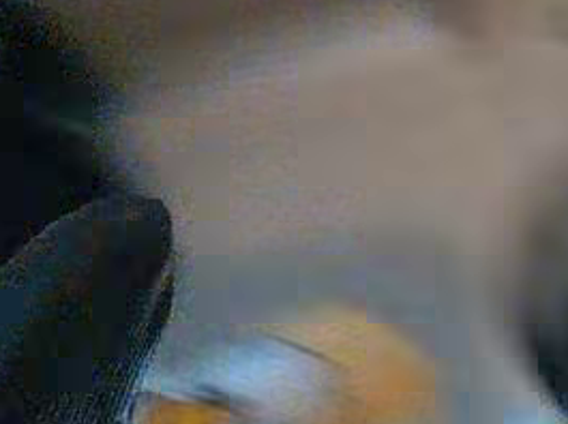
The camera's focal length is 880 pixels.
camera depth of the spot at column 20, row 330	75mm
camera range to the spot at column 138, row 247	95mm
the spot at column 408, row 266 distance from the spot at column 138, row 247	907mm
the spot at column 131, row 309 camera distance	89mm
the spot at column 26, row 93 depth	922mm
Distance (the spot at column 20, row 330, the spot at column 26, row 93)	890mm
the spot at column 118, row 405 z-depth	89mm
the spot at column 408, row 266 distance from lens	986mm
